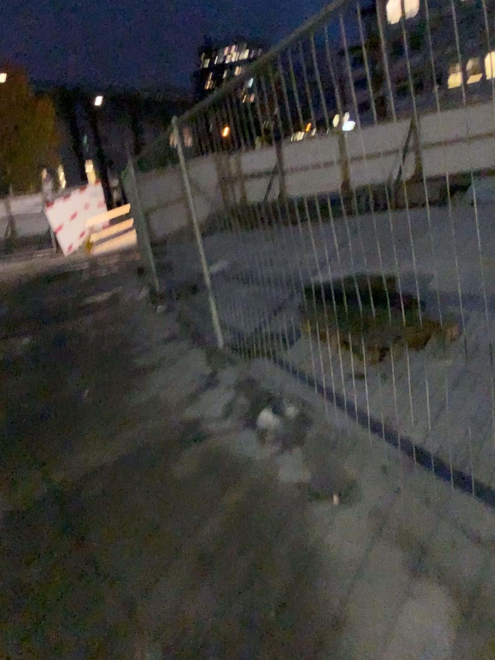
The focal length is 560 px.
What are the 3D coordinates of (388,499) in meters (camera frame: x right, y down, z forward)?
(0.62, 0.74, 2.46)

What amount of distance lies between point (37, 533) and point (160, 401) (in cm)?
164

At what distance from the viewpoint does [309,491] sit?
2.68 m

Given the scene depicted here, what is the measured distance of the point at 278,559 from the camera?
2.25 meters

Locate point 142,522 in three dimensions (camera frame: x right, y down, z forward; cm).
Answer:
(-51, 93, 271)

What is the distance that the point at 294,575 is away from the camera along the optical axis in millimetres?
2148

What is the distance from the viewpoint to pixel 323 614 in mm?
1931

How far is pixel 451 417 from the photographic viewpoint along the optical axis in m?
3.09

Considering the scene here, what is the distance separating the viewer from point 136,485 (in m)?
3.09

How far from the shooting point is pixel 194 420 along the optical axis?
386cm

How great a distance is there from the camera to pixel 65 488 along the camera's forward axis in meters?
3.21

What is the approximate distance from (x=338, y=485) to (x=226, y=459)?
29.9 inches

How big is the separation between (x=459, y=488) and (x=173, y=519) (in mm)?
1316

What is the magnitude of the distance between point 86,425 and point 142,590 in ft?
6.85

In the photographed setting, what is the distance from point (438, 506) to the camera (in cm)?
225

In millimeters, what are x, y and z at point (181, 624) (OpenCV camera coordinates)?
(-237, 1058, 2009)

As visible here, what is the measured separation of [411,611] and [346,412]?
0.95 m

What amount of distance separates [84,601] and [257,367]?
188cm
